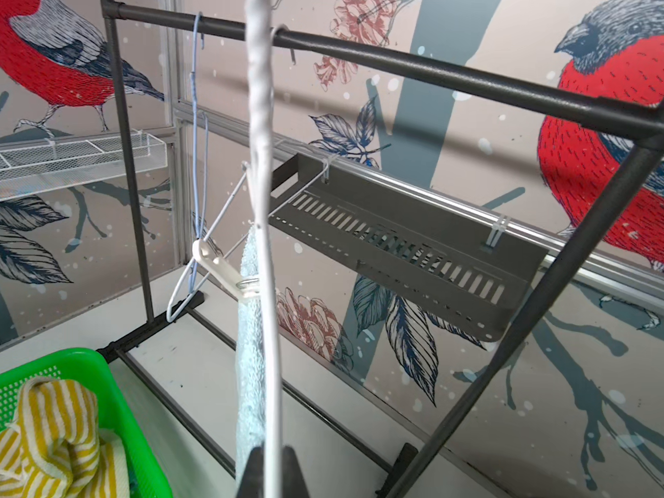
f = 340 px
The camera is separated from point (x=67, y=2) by 57.5 centimetres.
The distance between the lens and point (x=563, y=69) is 47.8 centimetres.
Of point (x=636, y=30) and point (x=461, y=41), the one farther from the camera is point (x=461, y=41).
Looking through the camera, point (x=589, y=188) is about 49.7 centimetres away.
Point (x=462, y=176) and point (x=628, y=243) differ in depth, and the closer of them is point (x=628, y=243).
